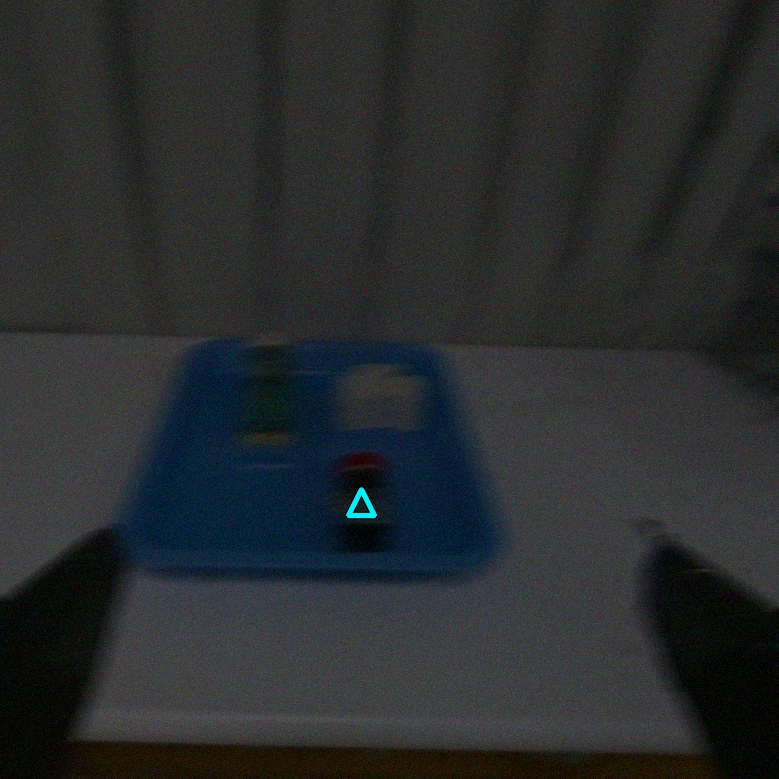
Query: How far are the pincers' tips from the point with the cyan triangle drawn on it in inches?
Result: 13.9 inches
